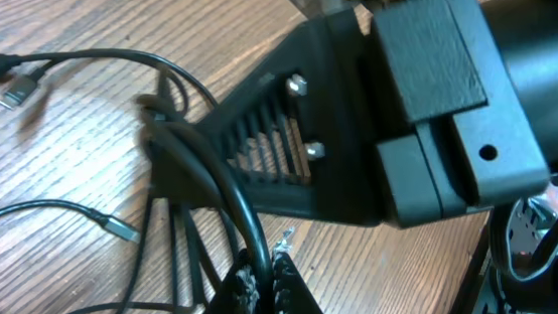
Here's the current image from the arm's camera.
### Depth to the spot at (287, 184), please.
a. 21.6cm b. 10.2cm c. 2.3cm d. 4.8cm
b

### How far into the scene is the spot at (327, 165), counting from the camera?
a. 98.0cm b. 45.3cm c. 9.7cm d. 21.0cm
c

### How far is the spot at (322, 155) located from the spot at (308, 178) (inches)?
0.4in

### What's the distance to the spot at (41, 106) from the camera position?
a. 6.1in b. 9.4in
b

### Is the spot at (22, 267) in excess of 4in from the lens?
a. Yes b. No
a

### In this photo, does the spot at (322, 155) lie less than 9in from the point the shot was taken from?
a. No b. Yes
b

